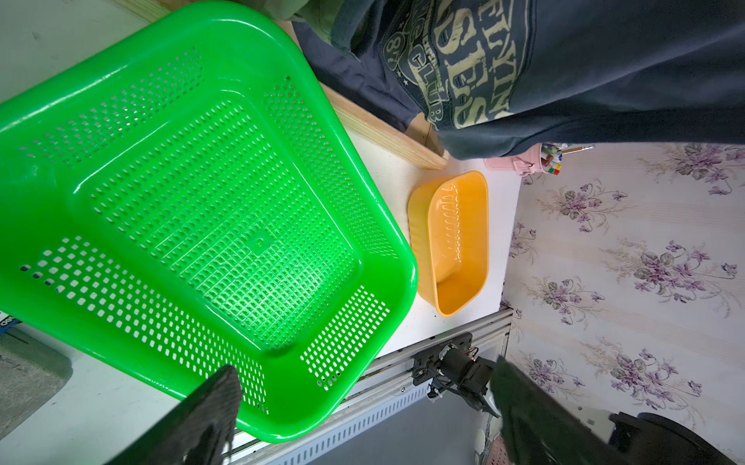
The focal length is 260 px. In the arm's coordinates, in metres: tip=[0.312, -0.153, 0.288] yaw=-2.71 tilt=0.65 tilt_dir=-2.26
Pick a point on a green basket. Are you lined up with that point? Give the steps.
Green basket: pixel (205, 243)
Going straight down, the gripper lands at: (239, 234)
Error right in the picture ≈ -0.035 m
Error up in the picture ≈ -0.005 m
Picture right, in the arm's axes = (cos(yaw), sin(yaw)) = (cos(-2.71), sin(-2.71)) = (-0.908, -0.418)
Picture up, in the arm's axes = (-sin(yaw), cos(yaw)) = (0.418, -0.908)
Move = error right * picture right + error up * picture up = -0.035 * (-0.908, -0.418) + (-0.005) * (0.418, -0.908) = (0.030, 0.019) m
Target = tip + move = (0.312, -0.153) + (0.030, 0.019) = (0.342, -0.134) m
Distance to move = sqrt(0.030^2 + 0.019^2) = 0.036 m
Lined up (within 0.02 m)? 0.036 >= 0.02, so no
